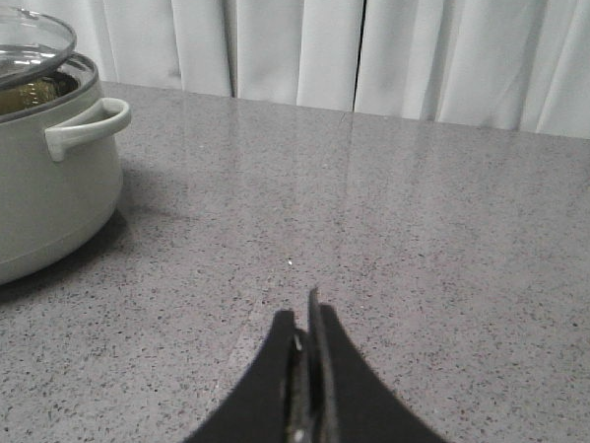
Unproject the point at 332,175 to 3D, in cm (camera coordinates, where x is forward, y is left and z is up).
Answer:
(56.8, -4.4, 5.4)

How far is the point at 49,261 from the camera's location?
37.8 centimetres

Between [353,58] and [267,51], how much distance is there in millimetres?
134

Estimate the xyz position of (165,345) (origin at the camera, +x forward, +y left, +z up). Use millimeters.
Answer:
(336, 88, -85)

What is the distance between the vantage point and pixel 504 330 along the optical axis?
36.3 cm

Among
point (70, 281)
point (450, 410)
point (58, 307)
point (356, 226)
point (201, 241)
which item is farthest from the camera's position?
point (356, 226)

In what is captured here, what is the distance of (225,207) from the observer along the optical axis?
0.495 meters

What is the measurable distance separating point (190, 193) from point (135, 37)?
1.316 feet

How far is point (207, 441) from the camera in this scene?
66 millimetres

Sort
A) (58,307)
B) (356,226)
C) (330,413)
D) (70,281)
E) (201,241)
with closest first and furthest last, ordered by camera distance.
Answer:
(330,413), (58,307), (70,281), (201,241), (356,226)

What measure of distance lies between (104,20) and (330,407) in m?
0.843

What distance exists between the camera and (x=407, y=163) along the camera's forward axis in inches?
23.74

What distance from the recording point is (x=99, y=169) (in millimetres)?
392

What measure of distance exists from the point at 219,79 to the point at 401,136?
1.024 ft

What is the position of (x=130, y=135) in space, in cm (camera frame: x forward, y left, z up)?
(63.9, 21.6, 11.3)

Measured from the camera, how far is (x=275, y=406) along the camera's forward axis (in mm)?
75

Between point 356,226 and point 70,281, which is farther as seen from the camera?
point 356,226

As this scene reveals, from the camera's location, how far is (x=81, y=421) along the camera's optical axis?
0.286 metres

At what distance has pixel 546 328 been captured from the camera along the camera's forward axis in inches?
14.42

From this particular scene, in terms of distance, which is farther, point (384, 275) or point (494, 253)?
point (494, 253)

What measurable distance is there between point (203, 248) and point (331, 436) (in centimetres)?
37.5

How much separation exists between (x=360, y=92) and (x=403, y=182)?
0.774 feet
